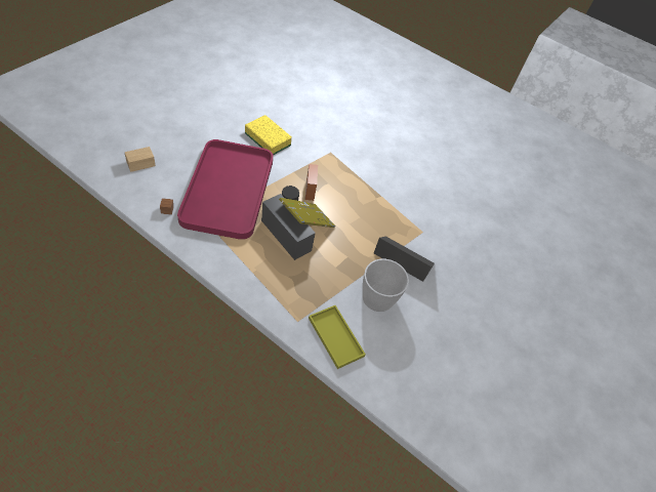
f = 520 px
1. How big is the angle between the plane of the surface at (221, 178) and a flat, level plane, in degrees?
0
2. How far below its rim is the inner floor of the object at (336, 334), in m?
0.01
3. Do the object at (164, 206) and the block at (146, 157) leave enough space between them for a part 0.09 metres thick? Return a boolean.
True
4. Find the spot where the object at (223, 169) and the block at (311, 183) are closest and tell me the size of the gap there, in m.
0.09
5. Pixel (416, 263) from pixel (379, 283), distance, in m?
0.09
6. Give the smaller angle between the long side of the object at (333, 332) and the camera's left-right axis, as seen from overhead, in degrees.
61
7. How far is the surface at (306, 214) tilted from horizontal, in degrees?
38
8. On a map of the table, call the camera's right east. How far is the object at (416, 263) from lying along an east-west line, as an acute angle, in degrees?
32
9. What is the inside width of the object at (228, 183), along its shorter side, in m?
0.16
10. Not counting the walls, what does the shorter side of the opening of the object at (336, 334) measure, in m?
0.06
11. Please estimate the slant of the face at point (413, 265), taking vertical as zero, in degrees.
0
